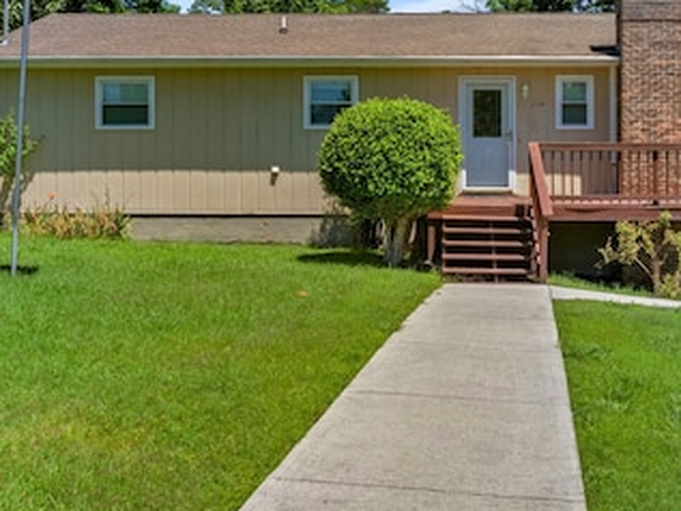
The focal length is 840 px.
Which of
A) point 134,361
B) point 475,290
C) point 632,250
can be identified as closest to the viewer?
point 134,361

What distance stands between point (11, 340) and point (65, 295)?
163cm

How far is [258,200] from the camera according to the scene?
1347 centimetres

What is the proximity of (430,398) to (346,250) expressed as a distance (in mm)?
7632

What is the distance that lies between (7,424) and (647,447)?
3169 millimetres

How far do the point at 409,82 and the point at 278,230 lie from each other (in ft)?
10.4

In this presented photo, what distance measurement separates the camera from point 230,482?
3.71m

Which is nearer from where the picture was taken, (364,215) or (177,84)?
(364,215)

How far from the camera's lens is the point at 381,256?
11732mm

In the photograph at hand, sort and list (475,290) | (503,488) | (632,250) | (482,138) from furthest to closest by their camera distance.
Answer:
1. (482,138)
2. (632,250)
3. (475,290)
4. (503,488)

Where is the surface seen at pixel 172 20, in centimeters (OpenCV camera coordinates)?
(-302, -427, 1505)

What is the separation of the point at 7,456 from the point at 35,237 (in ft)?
29.3

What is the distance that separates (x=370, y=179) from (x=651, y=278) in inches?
179

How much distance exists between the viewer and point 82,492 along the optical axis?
3.53m

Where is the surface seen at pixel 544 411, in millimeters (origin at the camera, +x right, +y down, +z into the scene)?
(1156, 870, 4753)

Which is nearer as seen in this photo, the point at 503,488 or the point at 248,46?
the point at 503,488

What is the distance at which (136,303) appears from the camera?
292 inches

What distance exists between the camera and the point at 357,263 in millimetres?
10998

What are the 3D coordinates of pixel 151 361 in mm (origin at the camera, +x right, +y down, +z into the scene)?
(-1196, 663, 5590)

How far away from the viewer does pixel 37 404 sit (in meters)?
4.66

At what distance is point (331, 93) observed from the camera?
13.3 m

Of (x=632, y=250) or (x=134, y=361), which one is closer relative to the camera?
(x=134, y=361)

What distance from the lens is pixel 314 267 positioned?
9983 mm
